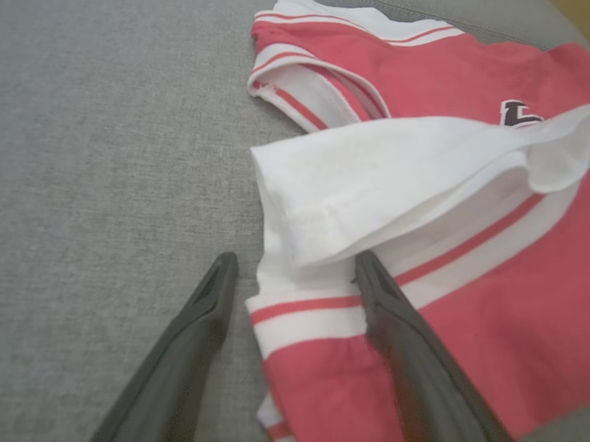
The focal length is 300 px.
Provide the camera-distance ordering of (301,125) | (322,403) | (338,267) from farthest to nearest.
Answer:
(301,125) > (338,267) > (322,403)

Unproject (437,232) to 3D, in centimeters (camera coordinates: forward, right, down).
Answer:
(9.7, 4.6, 0.4)

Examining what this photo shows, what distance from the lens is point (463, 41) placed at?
0.21 m

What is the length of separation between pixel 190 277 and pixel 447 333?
80mm

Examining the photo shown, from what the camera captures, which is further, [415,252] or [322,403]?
[415,252]

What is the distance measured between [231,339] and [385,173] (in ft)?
0.23

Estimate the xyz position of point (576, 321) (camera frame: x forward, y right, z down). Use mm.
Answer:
(86, 85, 30)

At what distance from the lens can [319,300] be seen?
0.291 ft

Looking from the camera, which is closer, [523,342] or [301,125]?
[523,342]

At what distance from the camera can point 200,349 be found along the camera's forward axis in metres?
0.07

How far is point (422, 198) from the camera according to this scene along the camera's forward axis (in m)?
0.09

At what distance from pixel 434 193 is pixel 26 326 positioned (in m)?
0.12

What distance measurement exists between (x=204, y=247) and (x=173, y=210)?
1.8 cm

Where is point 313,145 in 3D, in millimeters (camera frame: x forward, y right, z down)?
(103, 6, -26)

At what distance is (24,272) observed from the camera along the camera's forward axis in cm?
8.4

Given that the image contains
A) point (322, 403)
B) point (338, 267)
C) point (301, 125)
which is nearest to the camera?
point (322, 403)

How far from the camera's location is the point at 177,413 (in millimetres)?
59

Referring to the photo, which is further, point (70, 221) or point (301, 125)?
point (301, 125)

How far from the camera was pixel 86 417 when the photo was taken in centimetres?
7.0

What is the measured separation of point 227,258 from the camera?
0.09m

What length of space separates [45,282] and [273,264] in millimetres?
67

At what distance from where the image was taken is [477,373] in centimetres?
8.3

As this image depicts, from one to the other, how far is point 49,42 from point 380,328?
0.20m
